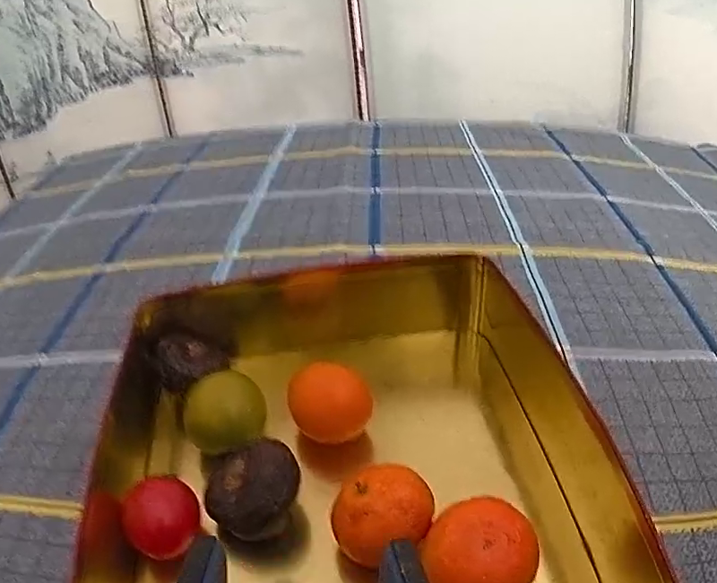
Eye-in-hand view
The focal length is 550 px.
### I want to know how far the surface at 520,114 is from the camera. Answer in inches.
37.8 in

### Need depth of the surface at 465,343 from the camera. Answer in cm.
29.1 cm

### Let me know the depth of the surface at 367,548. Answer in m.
0.171 m

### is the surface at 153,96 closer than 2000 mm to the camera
Yep

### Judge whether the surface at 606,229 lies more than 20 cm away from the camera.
Yep

